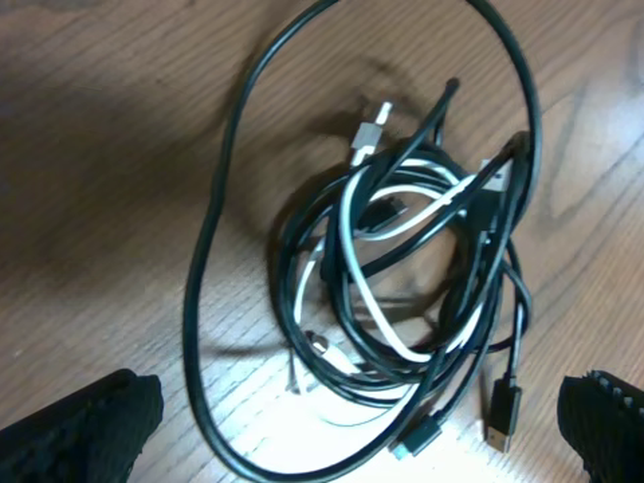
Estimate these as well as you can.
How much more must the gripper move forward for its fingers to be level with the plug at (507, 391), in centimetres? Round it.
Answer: 11 centimetres along the approach axis.
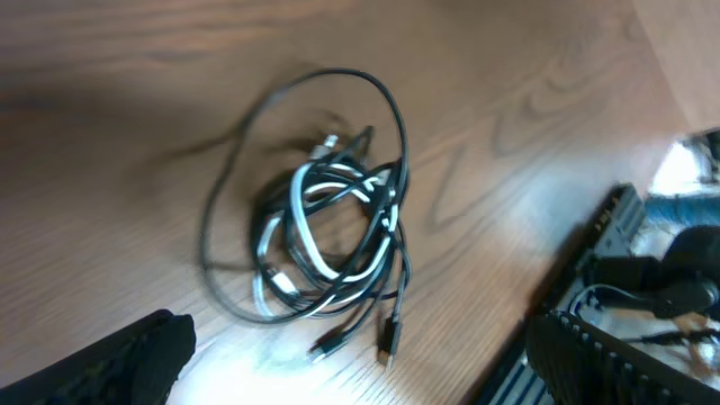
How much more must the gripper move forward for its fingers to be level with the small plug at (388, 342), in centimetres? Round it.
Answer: 15 centimetres along the approach axis.
